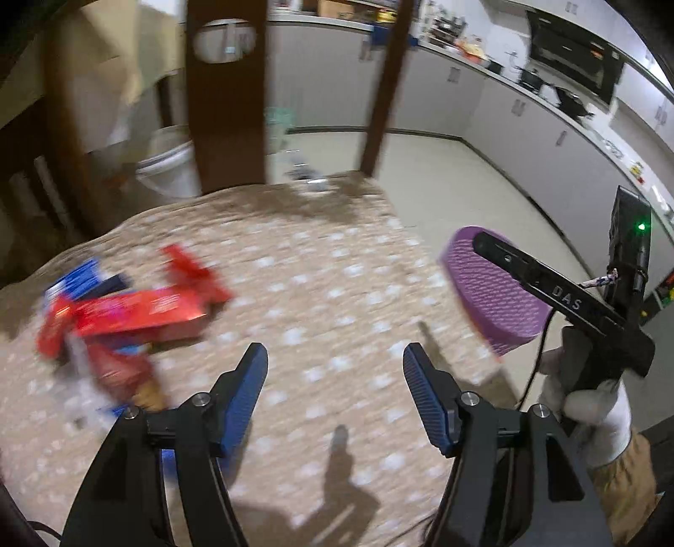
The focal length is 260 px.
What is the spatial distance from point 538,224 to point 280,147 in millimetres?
1711

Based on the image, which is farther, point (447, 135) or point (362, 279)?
point (447, 135)

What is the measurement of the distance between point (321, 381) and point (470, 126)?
2.421 m

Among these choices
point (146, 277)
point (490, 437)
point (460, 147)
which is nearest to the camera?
point (490, 437)

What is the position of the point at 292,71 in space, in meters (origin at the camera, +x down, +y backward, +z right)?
(-1.132, -1.052, -0.234)

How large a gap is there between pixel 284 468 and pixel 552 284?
22.4 cm

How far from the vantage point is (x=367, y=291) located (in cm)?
26.1

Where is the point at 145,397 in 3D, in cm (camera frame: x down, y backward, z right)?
(8.6, -13.7, -13.9)

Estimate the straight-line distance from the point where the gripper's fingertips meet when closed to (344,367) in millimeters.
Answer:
90

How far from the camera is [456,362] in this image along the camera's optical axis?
0.223m

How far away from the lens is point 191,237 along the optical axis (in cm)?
27.1

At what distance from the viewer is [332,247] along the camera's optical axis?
0.958 feet

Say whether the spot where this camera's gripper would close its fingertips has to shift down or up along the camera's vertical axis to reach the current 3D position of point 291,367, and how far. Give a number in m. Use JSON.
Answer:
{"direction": "down", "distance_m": 0.038}

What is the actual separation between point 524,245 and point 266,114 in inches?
55.89

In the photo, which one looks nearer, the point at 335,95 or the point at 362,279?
the point at 362,279

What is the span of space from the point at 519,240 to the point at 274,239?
138.2 cm

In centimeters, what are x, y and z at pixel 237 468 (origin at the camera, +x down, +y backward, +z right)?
(14.2, -14.7, -7.5)

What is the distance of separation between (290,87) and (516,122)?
1.637 m

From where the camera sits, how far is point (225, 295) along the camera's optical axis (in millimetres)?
227

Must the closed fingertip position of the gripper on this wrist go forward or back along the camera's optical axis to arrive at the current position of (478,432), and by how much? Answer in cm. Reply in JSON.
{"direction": "back", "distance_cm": 7.4}

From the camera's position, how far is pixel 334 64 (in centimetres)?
109.0

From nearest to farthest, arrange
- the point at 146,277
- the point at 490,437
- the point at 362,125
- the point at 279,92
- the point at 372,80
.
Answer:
1. the point at 490,437
2. the point at 146,277
3. the point at 279,92
4. the point at 372,80
5. the point at 362,125

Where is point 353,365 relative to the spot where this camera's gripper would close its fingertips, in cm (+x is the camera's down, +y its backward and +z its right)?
(3.8, -8.3, 1.5)

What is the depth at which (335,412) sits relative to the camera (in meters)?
0.186

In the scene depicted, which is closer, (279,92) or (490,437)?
(490,437)

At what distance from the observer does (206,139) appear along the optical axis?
0.221 m

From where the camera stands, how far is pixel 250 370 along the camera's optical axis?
3.74 inches
